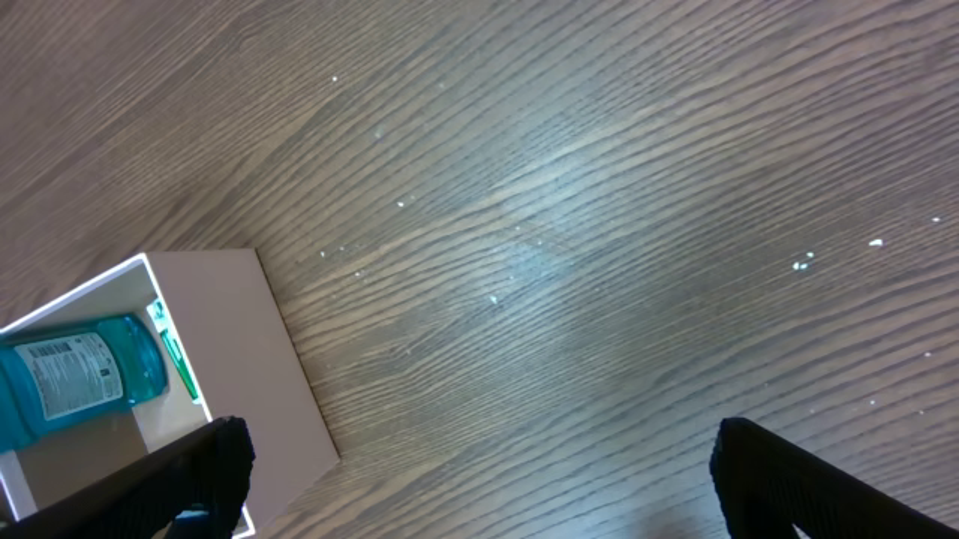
How far is the teal bottle laterally from where the fingertips are in millimeters? No need to be exact. Number only. Use signs: + is right.
-297
how far do I still have to push forward to be even with the teal bottle
[millimeters] No need to be exact. Number only.
223
